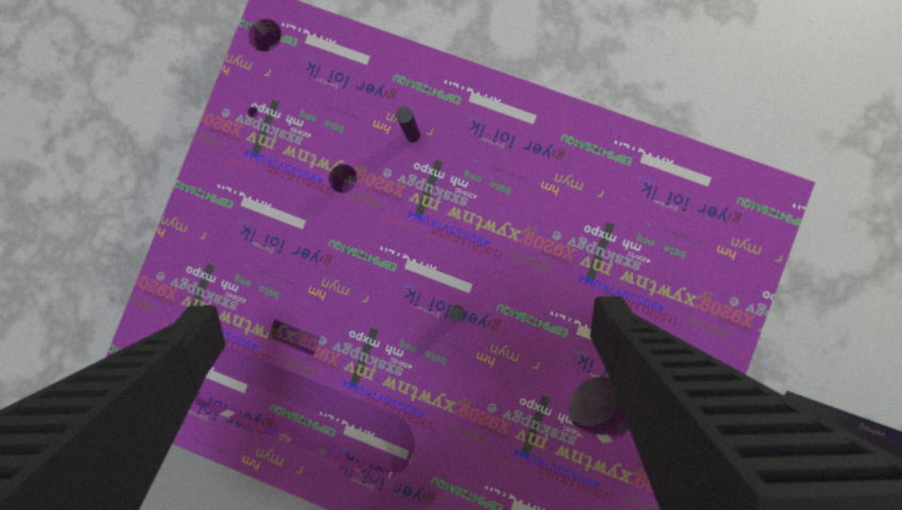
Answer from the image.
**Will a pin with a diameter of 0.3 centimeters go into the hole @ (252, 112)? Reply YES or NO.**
YES

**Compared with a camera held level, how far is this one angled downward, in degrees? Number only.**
86

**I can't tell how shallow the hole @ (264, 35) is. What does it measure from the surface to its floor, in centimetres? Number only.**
1.7

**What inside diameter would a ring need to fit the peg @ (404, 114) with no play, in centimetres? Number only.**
0.6

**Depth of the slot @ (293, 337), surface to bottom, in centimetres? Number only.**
0.8

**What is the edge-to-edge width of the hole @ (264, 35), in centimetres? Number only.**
1.3

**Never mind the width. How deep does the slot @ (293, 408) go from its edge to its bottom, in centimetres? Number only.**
0.6

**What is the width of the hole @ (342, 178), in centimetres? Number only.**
1.1

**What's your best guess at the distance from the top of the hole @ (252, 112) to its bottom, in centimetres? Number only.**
0.5

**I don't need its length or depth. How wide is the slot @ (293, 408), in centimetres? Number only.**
2.4

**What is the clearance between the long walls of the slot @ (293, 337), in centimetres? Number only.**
0.7

